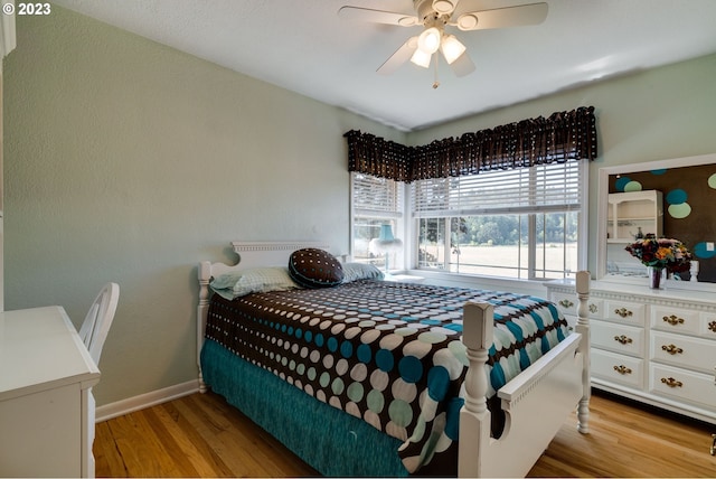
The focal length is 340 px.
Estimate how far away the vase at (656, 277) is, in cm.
242.8
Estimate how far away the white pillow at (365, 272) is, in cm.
297.1
